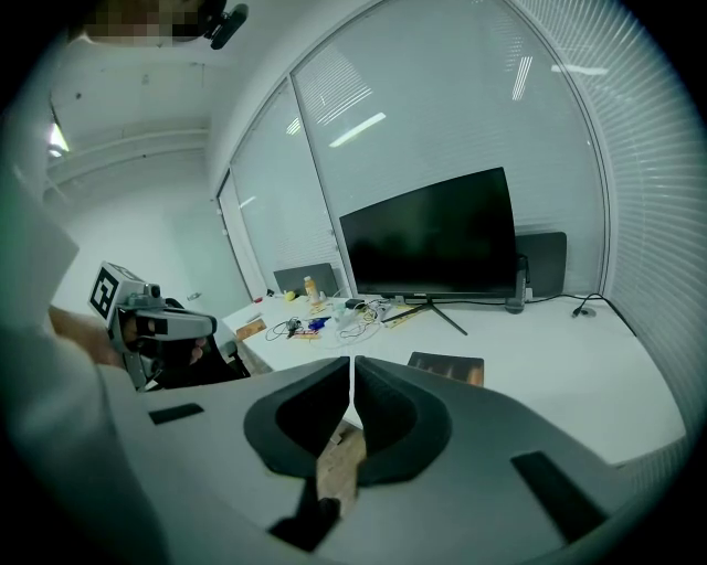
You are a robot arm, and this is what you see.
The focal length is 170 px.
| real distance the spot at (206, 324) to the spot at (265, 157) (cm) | 145.0 |
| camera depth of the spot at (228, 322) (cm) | 118.8 |
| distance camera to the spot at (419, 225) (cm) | 50.0 |
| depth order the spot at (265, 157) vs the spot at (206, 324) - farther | spot at (265, 157) |
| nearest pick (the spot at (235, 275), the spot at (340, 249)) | spot at (340, 249) |
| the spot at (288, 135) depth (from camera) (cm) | 85.1 |
